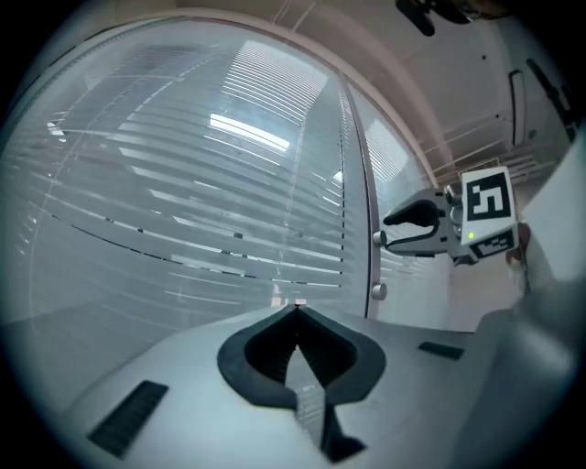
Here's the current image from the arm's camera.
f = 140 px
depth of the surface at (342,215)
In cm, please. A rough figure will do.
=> About 26 cm
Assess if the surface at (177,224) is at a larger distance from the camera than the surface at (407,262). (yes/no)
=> No
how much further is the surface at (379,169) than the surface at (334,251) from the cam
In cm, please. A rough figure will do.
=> About 19 cm
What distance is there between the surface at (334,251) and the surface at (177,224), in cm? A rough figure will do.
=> About 23 cm
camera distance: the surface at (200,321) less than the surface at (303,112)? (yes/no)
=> Yes
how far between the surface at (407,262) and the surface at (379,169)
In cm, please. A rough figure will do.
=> About 34 cm
